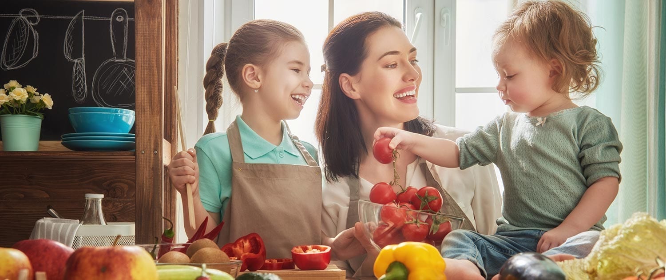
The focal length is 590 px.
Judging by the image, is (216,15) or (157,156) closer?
(157,156)

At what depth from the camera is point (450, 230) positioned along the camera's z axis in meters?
1.28

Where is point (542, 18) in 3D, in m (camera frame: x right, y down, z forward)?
(0.53, -0.31, 1.51)

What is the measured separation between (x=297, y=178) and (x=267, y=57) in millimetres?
377

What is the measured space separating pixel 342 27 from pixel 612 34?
1.09 meters

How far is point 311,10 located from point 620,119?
4.17 ft

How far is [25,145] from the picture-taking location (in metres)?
1.75

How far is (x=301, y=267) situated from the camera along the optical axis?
1.25 m

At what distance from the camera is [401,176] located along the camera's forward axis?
1803 millimetres

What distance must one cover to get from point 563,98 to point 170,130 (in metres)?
1.30

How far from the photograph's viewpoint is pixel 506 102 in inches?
60.5

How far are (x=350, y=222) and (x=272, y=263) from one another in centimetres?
49

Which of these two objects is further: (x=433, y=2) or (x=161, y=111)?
(x=433, y=2)

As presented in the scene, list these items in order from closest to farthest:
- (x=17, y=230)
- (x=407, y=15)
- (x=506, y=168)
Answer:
(x=506, y=168), (x=17, y=230), (x=407, y=15)

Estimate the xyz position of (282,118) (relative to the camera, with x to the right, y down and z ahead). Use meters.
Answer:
(-0.15, -0.07, 1.80)

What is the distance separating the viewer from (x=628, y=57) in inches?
85.0

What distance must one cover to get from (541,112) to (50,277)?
122 cm

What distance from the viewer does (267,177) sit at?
1681mm

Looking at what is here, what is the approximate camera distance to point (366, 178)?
1816mm

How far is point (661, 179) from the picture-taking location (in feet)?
6.88

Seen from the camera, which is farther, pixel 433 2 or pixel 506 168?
pixel 433 2

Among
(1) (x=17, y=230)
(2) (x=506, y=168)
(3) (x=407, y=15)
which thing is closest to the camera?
(2) (x=506, y=168)

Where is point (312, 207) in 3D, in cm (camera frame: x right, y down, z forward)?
(-6, 20, 172)
